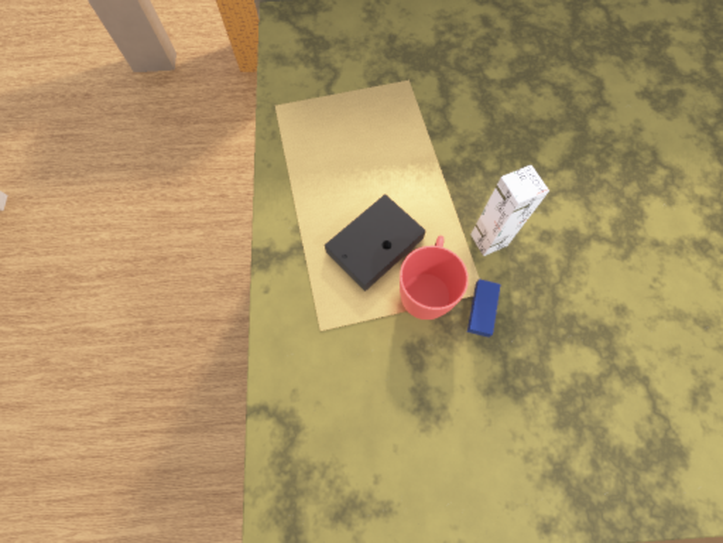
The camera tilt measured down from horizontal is 69 degrees.
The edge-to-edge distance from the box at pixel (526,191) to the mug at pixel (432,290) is 3 inches.
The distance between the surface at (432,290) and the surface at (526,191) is 8 inches.
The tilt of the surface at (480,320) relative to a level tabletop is 1 degree.
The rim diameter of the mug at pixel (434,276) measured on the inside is 4 inches.
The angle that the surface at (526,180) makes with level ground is 0 degrees.
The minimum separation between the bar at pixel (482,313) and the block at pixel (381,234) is 4 inches.
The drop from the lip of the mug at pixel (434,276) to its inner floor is 3 inches.
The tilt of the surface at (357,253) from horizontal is 0 degrees.
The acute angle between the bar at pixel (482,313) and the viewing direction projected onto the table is 16 degrees.
